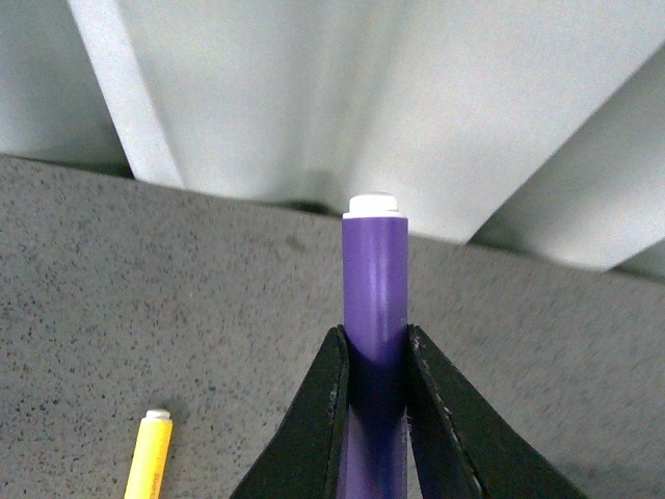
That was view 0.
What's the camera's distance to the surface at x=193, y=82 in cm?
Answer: 19.9
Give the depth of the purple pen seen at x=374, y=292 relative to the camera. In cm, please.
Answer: 8.9
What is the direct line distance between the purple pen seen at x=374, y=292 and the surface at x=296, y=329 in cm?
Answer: 17.5
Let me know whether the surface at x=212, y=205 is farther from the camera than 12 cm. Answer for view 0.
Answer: yes
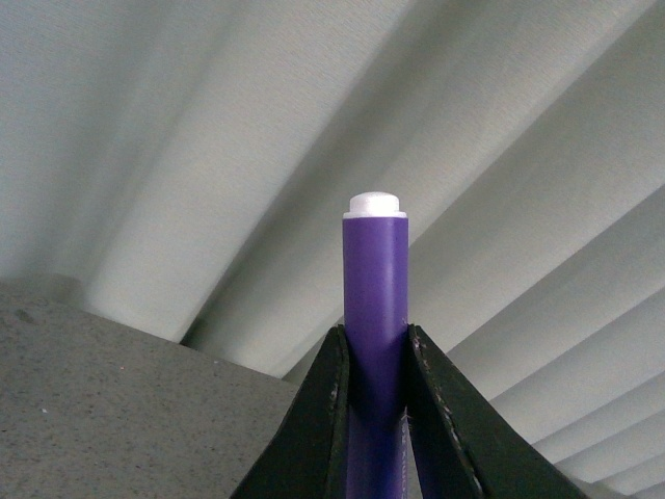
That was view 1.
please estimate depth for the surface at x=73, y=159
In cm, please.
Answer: 32.1
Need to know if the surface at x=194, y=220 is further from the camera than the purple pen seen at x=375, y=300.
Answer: yes
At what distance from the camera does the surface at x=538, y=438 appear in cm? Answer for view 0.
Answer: 25.5
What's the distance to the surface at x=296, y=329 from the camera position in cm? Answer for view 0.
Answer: 25.7
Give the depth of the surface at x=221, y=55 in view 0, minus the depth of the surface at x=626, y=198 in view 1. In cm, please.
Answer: -17.1
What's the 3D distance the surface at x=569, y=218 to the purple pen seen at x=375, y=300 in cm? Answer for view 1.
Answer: 36.1
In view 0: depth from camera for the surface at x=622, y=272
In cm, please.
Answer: 33.1
